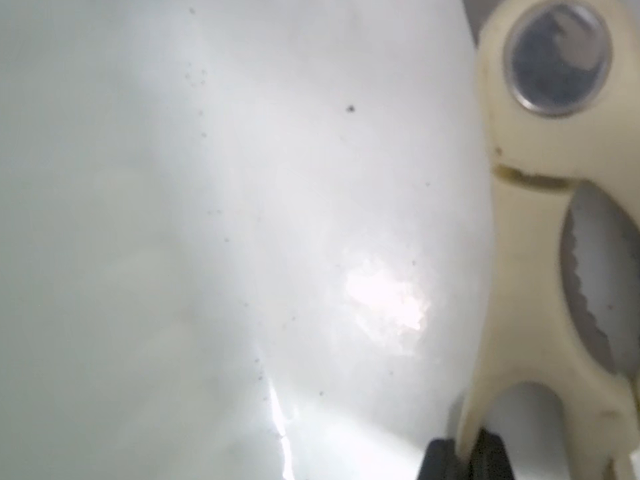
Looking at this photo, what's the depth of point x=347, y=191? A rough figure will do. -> approximately 9 cm
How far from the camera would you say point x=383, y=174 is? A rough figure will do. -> approximately 9 cm
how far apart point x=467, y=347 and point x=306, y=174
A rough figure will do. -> approximately 5 cm
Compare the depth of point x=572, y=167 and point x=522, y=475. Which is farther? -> point x=522, y=475
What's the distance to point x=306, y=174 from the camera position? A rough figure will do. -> approximately 10 cm
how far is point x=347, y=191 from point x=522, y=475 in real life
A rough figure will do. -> approximately 7 cm
